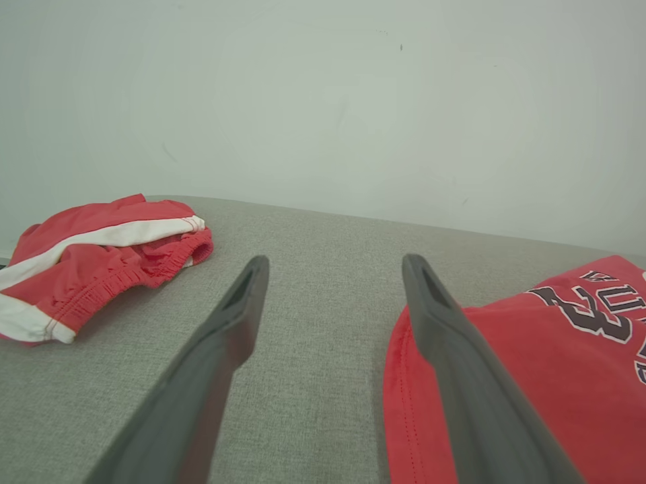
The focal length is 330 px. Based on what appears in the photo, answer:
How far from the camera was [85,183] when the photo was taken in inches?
26.17

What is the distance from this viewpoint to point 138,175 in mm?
653

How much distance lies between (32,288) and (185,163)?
44.5 cm

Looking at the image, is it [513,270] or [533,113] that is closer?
[513,270]

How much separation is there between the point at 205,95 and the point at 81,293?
47.4 cm

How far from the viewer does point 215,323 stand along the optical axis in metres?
0.08

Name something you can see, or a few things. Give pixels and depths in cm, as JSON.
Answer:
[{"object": "shorts", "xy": [89, 262], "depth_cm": 24.8}]

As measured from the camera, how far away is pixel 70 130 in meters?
0.62

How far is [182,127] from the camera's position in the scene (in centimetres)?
61.3

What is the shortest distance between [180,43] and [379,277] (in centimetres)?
53.0

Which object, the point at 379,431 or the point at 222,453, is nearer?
the point at 222,453

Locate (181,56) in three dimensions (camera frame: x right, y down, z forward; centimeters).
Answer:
(-24.1, -31.9, 56.5)

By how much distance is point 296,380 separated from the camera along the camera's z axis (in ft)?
0.72

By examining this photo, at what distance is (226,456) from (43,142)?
2.430 ft

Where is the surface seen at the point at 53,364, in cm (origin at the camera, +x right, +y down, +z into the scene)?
(-18.4, 8.4, 21.5)

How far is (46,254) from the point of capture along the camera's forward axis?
0.26m

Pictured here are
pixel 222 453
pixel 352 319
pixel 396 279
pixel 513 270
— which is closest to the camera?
pixel 222 453

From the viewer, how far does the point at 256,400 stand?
203 mm
